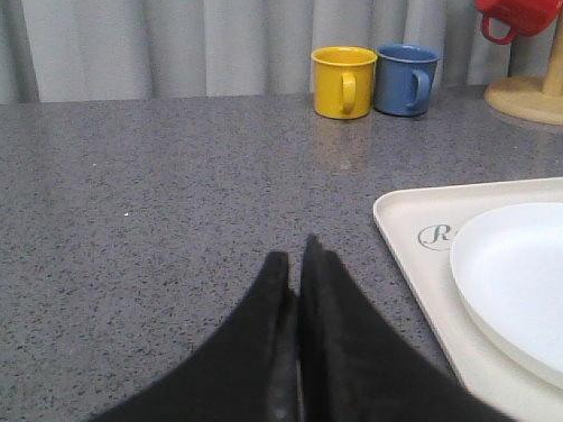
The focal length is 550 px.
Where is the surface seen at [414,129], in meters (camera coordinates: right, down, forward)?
(0.148, -0.090, 0.600)

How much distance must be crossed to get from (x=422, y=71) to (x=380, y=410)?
57.5 cm

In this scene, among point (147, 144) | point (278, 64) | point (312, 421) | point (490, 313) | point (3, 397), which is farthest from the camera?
point (278, 64)

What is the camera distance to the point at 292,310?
0.107 metres

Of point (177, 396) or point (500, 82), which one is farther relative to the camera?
point (500, 82)

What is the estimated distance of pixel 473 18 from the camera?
0.701m

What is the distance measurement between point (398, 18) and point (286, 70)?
0.523 ft

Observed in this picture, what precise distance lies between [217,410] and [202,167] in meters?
0.465

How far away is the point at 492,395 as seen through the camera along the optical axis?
0.290 m

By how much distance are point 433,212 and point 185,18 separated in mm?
403

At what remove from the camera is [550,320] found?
333 mm

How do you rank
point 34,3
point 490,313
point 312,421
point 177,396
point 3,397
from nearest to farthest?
point 177,396 → point 312,421 → point 3,397 → point 490,313 → point 34,3

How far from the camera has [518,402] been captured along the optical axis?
285 mm

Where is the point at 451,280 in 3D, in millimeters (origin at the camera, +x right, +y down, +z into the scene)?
(113, 46, 368)

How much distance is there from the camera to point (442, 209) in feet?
1.460

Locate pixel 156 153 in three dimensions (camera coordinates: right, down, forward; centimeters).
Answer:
(-12.4, -5.7, 54.8)

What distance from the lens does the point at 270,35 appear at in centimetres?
68.0

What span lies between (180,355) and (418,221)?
21.2 centimetres

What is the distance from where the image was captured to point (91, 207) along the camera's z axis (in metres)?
0.459

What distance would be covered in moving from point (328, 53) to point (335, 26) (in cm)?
5.0

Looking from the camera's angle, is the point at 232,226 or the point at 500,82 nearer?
the point at 232,226

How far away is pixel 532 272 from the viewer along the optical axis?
0.373m

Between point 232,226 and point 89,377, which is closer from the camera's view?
point 89,377
